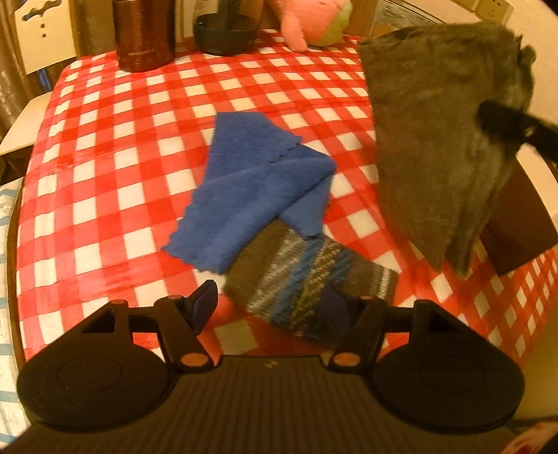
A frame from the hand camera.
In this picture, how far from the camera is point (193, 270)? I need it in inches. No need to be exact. I'd say 8 in.
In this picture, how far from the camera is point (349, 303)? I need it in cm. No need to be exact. Approximately 11 cm.
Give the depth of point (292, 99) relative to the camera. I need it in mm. 348 mm, roughly.
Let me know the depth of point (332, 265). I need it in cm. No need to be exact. Roughly 21 cm from the viewpoint.
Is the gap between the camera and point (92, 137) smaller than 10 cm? No.
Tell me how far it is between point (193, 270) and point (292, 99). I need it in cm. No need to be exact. About 28 cm apart.
